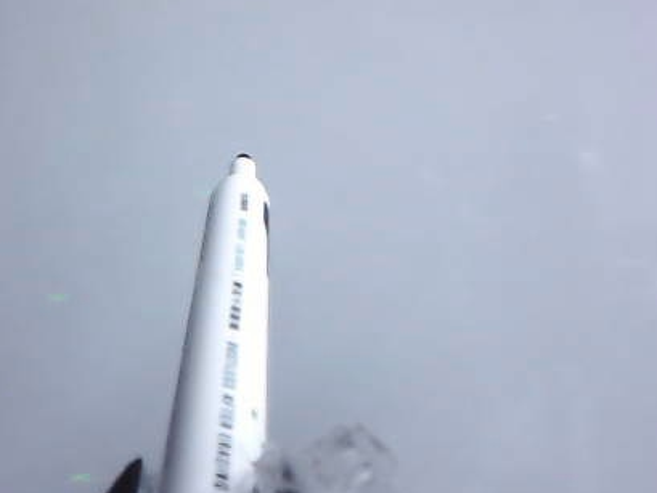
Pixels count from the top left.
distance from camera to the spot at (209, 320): 4.9 in
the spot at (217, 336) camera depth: 4.8 in
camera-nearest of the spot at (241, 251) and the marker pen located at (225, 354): the marker pen located at (225, 354)
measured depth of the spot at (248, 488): 3.9 in
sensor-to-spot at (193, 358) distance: 4.6 in
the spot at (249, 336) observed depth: 4.9 in
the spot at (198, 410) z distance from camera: 4.3 in
